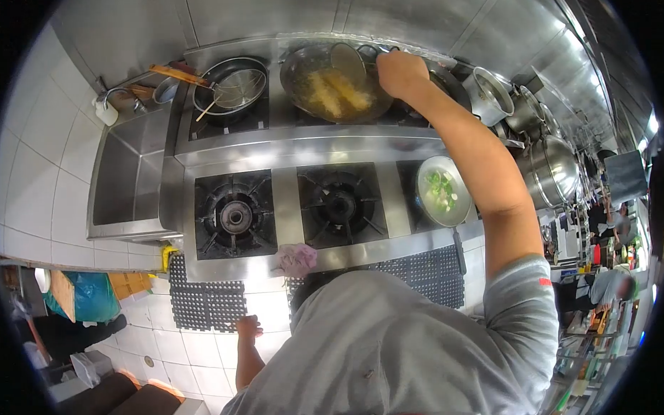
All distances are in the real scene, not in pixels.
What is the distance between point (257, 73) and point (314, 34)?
0.28 metres

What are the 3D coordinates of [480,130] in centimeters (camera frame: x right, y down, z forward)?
(21.5, -11.0, 25.0)

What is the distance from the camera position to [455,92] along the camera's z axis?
822 millimetres

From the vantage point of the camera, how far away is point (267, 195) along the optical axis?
749mm

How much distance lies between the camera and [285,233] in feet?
2.38

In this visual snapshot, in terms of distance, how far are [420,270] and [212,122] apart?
5.679 ft

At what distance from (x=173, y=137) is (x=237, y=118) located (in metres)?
0.25

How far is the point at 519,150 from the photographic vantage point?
1.07 m

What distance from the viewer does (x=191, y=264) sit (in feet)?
2.17

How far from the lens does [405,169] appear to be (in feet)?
2.83

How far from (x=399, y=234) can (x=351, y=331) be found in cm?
57.2

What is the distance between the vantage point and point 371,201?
822mm

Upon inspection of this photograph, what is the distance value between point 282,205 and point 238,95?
17.55 inches

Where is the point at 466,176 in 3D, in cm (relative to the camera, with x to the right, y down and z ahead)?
(20.5, -4.7, 28.8)

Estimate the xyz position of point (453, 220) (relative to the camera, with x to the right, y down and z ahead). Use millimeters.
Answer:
(505, 53, 811)

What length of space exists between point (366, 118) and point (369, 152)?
25.3 cm

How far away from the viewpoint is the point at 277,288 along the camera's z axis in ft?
4.70

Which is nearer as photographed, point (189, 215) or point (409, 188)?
point (189, 215)

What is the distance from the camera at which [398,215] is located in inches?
32.56
